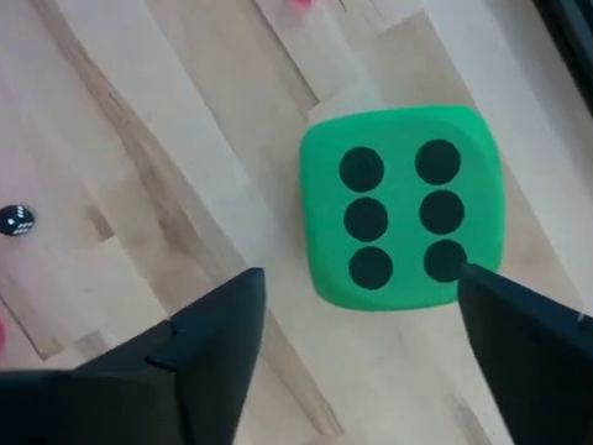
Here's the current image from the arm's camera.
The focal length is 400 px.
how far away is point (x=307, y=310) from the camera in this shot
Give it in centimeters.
24.2
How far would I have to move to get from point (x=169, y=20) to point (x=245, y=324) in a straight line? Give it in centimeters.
20.7
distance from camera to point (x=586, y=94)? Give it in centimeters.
20.4
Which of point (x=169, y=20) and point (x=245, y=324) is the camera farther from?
point (x=169, y=20)
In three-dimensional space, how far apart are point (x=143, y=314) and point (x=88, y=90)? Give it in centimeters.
13.6
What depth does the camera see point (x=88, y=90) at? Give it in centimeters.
24.3
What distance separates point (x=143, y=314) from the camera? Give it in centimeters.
25.6
